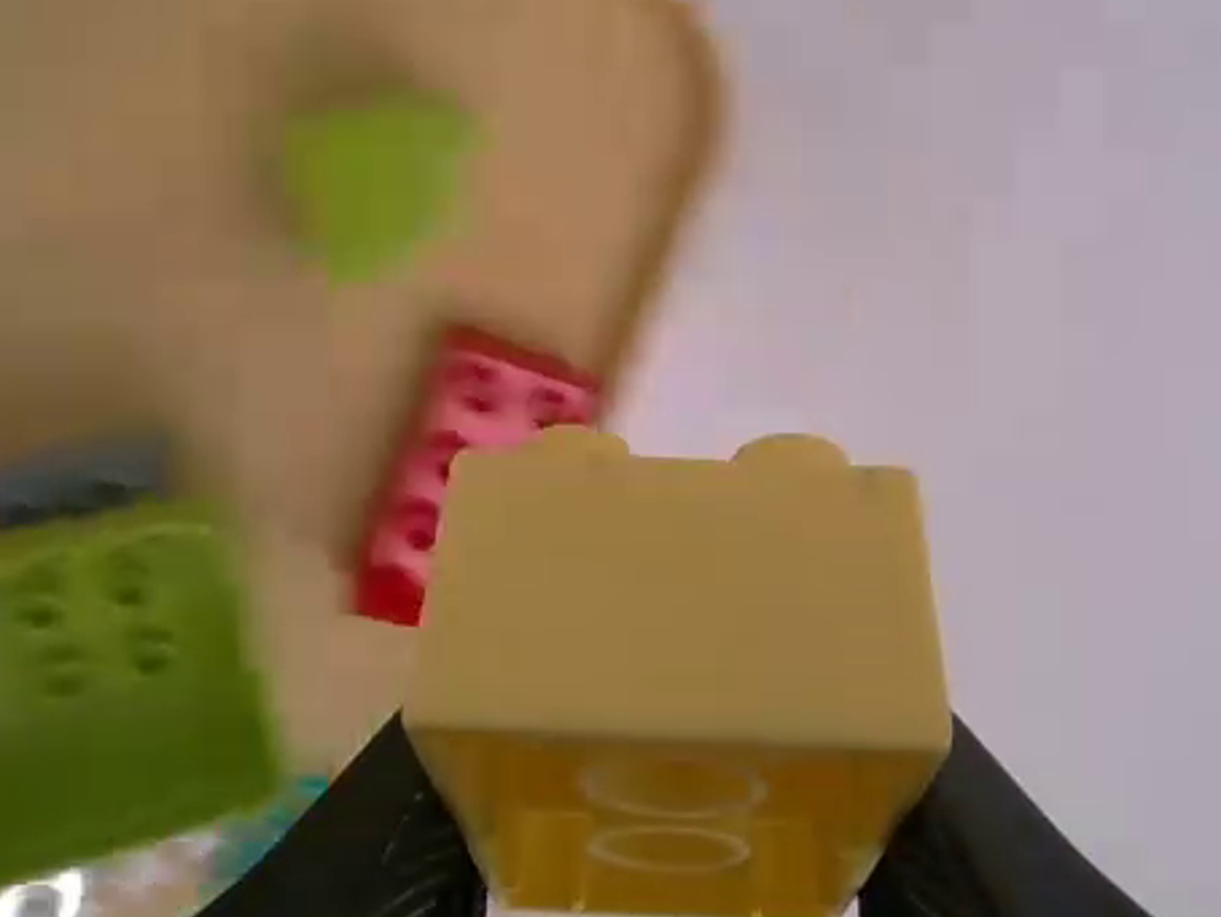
Of the pair the smaller yellow-orange block at (679,713) and the green block at (369,165), the one farther out is the green block.
Width-wise, the smaller yellow-orange block at (679,713) comes in at 32 mm.
The real width of the green block at (369,165) is roughly 34 mm.
distance from the green block at (369,165) to the smaller yellow-orange block at (679,713) is roughly 168 mm
